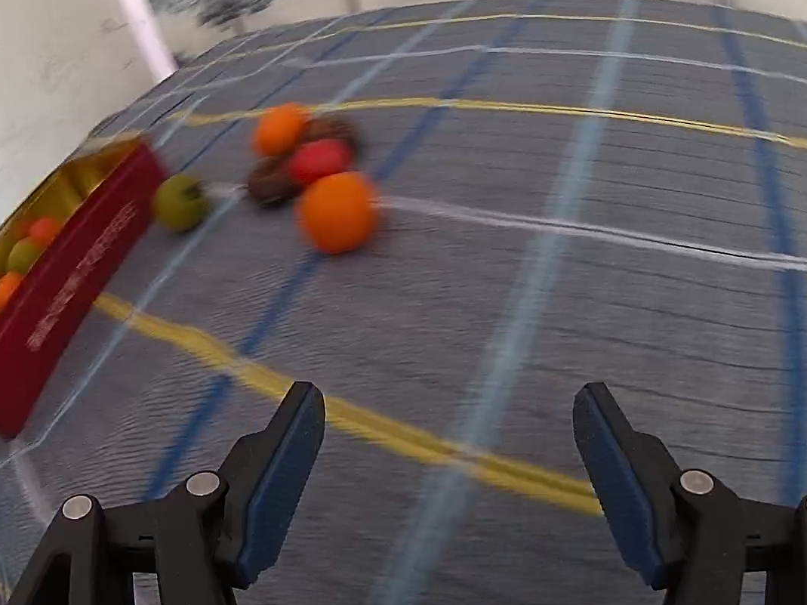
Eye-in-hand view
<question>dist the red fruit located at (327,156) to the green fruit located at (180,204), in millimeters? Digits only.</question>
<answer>100</answer>
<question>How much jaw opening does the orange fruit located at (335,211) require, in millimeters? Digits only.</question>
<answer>37</answer>
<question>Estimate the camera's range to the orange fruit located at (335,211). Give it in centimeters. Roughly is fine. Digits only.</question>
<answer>20</answer>
